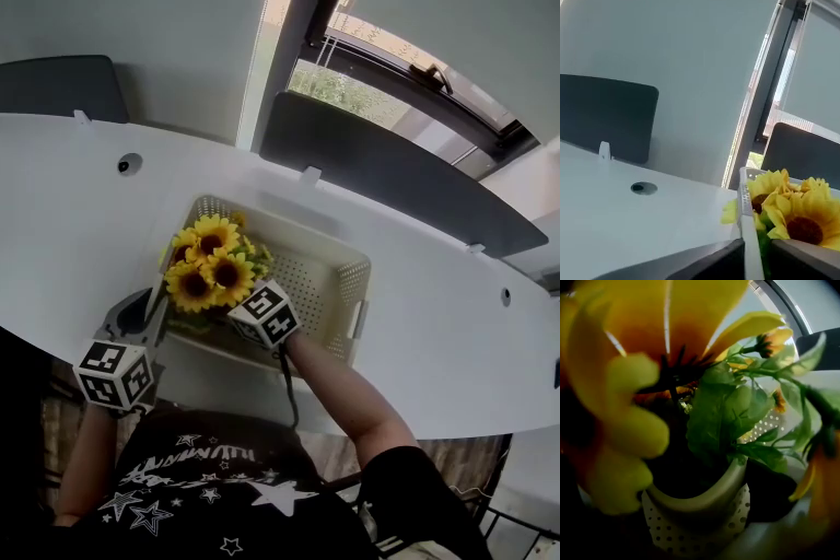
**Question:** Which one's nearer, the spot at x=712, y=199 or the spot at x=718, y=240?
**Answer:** the spot at x=718, y=240

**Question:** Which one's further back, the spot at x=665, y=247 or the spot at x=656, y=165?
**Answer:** the spot at x=656, y=165

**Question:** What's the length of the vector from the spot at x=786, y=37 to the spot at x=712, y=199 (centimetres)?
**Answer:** around 79 centimeters

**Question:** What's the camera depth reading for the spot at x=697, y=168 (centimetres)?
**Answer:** around 66 centimeters

